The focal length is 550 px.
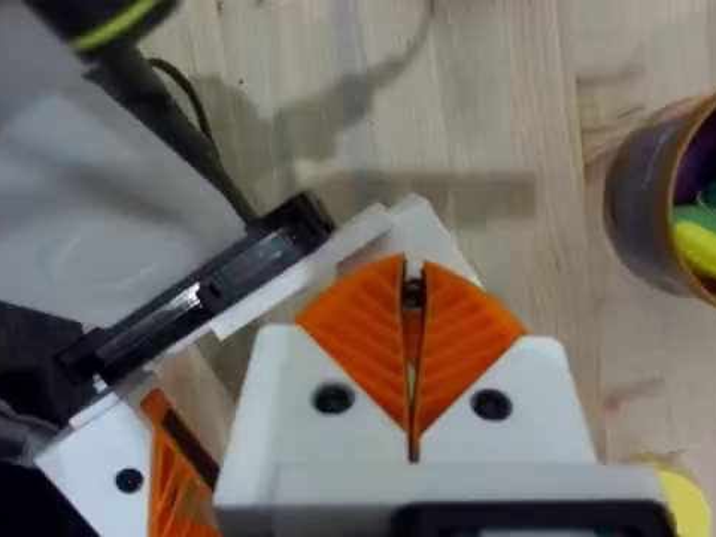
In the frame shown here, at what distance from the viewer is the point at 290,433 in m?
0.127

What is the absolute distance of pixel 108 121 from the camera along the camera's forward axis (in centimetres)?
13.2

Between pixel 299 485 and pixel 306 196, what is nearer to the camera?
pixel 299 485

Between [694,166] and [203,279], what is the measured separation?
292mm

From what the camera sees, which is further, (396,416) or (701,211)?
(701,211)

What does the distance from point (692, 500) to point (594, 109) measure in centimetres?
28.9

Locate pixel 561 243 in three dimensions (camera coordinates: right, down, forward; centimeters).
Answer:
(14.2, -1.7, 37.2)

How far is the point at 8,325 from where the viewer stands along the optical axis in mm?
1286

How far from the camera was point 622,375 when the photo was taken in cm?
38.5

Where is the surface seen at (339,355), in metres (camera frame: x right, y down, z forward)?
(-0.005, 0.025, 0.157)

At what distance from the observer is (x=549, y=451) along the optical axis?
0.395 feet

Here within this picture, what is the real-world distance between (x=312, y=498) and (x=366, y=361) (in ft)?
0.184

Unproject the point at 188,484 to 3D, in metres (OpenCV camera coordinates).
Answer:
(-0.067, 0.086, 0.223)

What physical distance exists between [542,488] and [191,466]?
157 millimetres

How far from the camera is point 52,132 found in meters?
0.120

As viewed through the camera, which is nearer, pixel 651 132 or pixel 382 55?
pixel 651 132

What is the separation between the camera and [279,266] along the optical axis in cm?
18.4

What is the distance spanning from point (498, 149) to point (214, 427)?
27.9 cm

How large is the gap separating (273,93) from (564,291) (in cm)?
24.1

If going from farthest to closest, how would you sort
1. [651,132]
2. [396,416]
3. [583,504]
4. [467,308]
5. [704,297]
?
[651,132] → [704,297] → [467,308] → [396,416] → [583,504]

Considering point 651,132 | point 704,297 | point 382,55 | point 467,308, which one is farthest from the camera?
point 382,55

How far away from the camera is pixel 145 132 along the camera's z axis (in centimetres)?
14.7

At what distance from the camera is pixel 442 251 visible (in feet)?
0.667
